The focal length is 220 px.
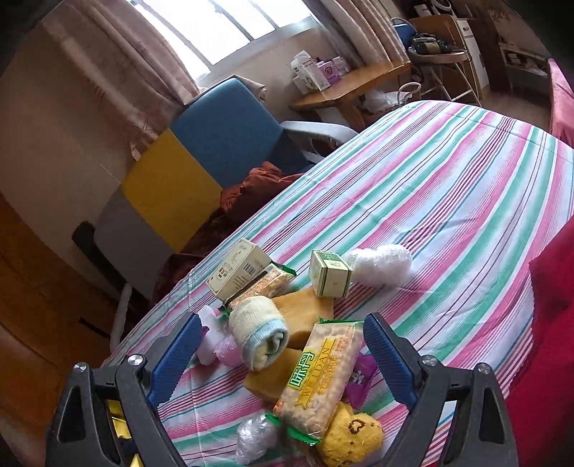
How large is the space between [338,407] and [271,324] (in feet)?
0.300

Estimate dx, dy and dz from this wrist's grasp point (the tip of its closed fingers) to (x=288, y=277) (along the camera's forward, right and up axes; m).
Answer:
(0.165, 0.007, 0.000)

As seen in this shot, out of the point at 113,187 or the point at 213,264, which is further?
the point at 113,187

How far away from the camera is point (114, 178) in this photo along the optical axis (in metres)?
0.972

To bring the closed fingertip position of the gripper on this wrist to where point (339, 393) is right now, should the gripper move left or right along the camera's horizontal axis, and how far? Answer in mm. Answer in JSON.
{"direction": "right", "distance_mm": 41}

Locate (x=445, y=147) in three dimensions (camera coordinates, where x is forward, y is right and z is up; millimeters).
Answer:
(271, 281, 178)

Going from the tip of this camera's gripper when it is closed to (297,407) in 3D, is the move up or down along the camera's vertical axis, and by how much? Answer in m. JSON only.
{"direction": "down", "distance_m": 0.082}

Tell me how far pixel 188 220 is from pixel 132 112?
675 mm

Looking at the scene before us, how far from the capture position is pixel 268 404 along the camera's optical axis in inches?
8.03

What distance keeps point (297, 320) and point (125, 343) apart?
26.08 inches

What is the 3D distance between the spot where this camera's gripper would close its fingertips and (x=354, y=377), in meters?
0.092

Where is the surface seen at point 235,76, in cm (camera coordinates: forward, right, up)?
(79.2, -22.1, 82.7)

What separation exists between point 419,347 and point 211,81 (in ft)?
4.556

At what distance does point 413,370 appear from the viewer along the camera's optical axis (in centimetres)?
6.2

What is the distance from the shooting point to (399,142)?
0.350 m

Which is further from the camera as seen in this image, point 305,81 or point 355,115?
point 305,81

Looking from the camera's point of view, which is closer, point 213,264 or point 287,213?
point 287,213

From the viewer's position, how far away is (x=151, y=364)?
6.7 cm

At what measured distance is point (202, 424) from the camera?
0.222 metres

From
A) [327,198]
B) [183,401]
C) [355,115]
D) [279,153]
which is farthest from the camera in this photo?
[279,153]

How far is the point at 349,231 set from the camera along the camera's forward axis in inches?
11.85

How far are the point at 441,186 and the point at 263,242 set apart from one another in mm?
313

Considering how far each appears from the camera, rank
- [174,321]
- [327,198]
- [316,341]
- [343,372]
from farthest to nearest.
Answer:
[174,321] > [327,198] > [316,341] > [343,372]

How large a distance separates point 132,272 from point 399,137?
1.291 meters

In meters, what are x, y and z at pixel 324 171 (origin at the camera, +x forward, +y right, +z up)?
(0.433, 0.088, 0.164)

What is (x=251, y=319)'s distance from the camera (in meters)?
0.196

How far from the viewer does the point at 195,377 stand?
28.8cm
